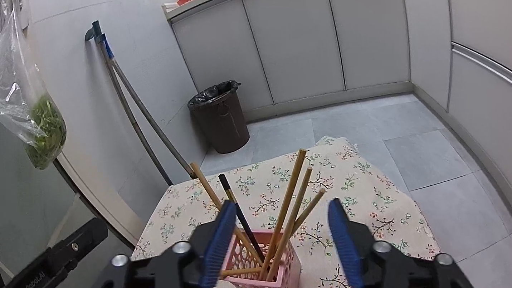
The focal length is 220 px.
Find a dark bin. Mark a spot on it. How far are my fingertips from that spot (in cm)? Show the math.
Where the fingertips would meet: at (284, 211), depth ≈ 12.9 cm
Dark bin: at (220, 122), depth ≈ 99.9 cm
Forward = object depth − fingertip depth = 99.9 − 12.9 = 87.0 cm
Right of the fingertips ≈ -28.9 cm
Down from the fingertips ≈ -16.9 cm
Straight-line distance = √(forward² + right² + down²) = √(87.0² + (-28.9)² + (-16.9)²) = 93.2 cm
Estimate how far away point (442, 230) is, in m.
0.50
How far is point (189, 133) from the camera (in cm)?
103.5
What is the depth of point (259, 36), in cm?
98.0
